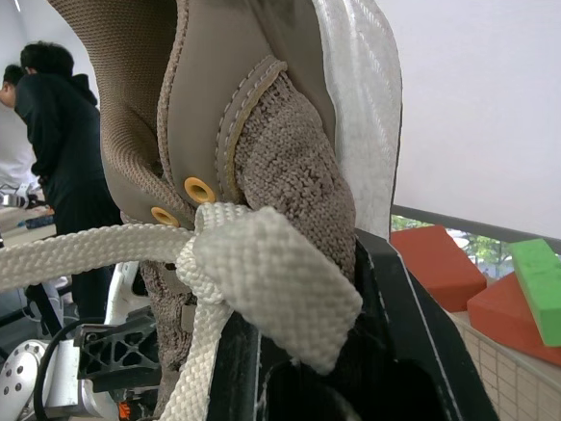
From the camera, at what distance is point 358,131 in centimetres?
10.1

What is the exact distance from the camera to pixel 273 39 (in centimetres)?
7.4

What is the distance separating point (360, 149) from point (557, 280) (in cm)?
39.7

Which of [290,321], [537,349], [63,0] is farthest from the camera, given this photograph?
[537,349]

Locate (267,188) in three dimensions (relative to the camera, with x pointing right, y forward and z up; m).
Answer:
(-0.002, 0.067, 0.004)

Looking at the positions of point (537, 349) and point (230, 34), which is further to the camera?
point (537, 349)

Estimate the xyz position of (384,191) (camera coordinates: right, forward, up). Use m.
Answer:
(0.030, 0.108, 0.005)

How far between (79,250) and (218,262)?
1.45 inches

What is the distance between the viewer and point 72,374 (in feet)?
0.86

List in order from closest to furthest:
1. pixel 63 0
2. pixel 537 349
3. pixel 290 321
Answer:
pixel 290 321
pixel 63 0
pixel 537 349

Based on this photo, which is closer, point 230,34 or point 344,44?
point 230,34

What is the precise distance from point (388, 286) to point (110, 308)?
8.29 inches

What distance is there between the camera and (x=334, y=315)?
5.9cm

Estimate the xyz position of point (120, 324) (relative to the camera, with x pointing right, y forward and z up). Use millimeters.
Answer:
(-90, 215, -64)

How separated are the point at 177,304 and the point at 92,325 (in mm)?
148

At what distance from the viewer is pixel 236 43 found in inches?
2.77

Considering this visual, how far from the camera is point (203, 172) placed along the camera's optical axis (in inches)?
2.91

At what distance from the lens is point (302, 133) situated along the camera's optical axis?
67 millimetres

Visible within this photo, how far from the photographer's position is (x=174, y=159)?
0.249ft

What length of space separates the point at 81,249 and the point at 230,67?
47 millimetres

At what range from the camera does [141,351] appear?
186mm

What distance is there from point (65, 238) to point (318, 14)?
0.08 metres
